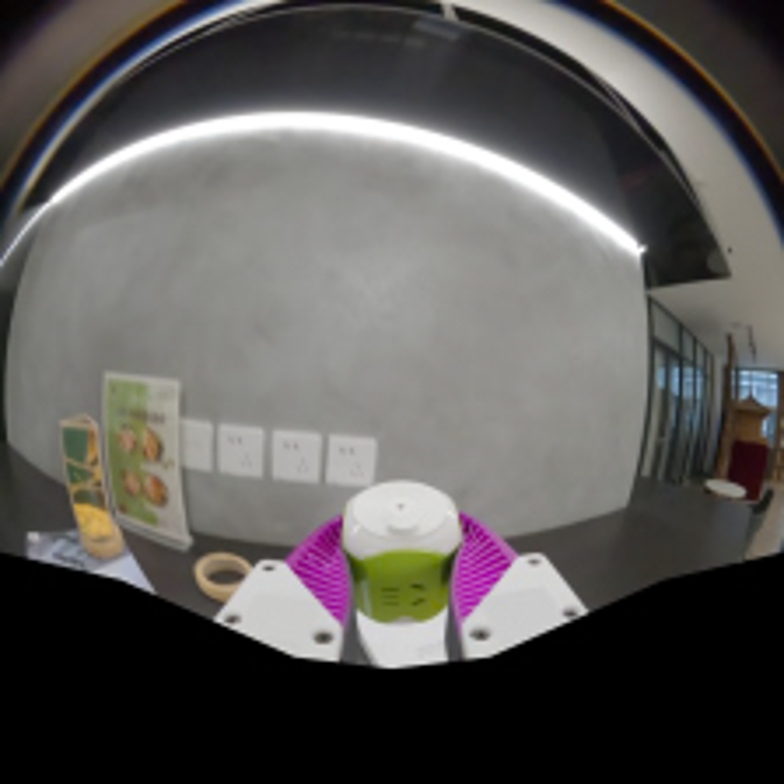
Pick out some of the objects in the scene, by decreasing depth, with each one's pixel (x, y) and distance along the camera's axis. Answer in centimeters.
- white wall socket: [351, 460]; 54.3 cm
- white wall socket: [295, 456]; 51.9 cm
- white wall socket: [239, 449]; 49.4 cm
- white wall socket: [194, 439]; 47.2 cm
- tape roll: [211, 561]; 37.5 cm

